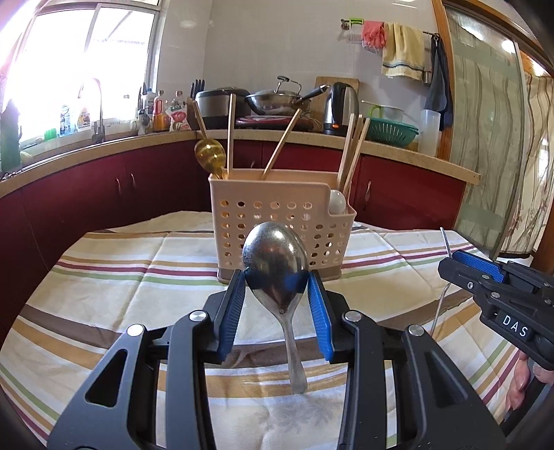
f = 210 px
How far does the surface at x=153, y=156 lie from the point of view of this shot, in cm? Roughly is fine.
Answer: Roughly 69 cm
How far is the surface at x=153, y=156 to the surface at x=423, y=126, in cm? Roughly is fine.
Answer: Roughly 117 cm
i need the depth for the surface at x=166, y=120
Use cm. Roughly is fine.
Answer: Roughly 99 cm
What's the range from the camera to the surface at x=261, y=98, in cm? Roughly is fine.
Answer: Roughly 85 cm
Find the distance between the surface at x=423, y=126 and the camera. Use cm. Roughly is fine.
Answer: Roughly 74 cm
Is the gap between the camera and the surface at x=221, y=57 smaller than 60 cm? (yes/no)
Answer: No
